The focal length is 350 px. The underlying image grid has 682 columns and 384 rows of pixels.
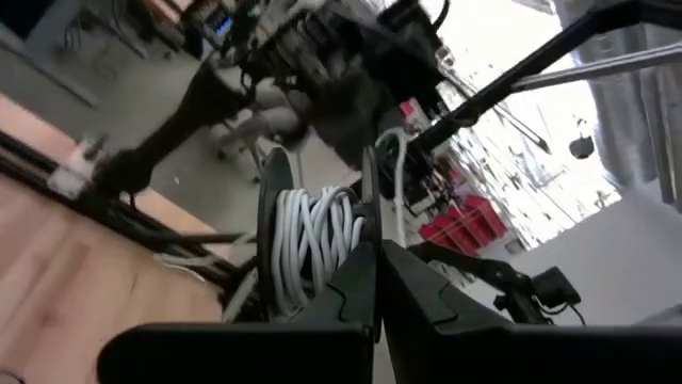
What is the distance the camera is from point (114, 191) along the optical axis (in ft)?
2.299

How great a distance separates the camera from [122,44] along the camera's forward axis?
2.680 m

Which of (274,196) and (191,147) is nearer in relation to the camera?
(274,196)

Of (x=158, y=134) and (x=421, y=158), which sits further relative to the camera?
(x=158, y=134)

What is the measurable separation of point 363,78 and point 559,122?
4335 millimetres

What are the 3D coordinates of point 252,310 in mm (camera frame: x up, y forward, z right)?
(-320, 951, -252)

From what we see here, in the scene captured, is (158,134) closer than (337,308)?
No

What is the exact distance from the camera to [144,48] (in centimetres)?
284.5

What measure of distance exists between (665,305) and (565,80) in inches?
122.62

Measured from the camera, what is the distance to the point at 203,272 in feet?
2.799

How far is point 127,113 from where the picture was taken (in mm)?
2307

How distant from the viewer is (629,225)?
3.066 m

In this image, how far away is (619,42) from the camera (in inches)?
103.31

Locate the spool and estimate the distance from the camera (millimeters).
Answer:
(366, 208), 118 millimeters

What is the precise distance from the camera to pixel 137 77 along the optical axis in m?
2.604

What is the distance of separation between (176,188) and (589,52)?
3397 mm

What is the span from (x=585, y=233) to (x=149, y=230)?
373.5 centimetres

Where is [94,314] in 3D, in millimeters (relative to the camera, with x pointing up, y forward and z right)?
(-207, 592, -432)
